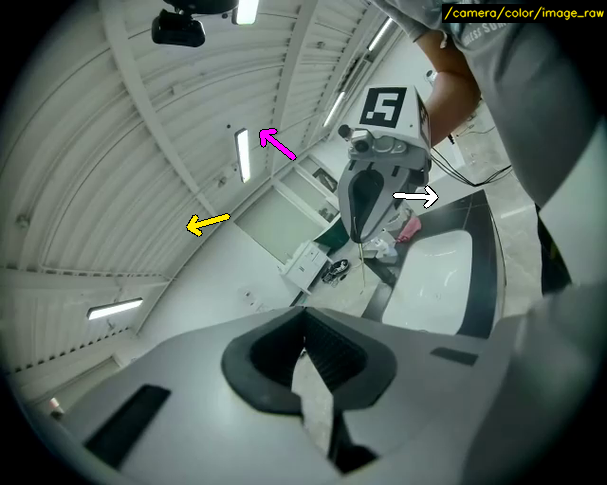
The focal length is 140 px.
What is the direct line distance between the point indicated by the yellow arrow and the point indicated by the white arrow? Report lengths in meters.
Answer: Around 3.80 metres.
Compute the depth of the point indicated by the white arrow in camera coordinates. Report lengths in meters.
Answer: The point indicated by the white arrow sits about 1.06 metres away.
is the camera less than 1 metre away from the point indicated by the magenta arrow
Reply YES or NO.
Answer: NO
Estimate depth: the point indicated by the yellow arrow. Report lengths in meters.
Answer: Close to 2.44 metres.
